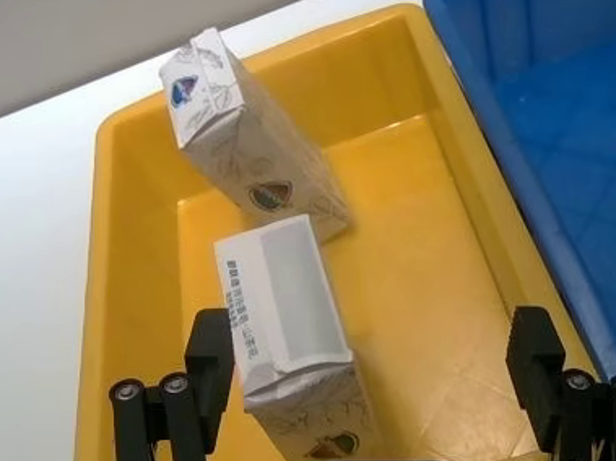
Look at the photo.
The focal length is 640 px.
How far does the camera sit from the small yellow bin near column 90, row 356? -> The small yellow bin near column 90, row 356 sits about 0.269 metres away.
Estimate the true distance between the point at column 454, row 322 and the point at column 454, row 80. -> Around 0.112 metres.
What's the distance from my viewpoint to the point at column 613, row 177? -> 0.309 metres from the camera.
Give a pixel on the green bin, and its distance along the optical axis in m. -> There isn't a green bin in this view.
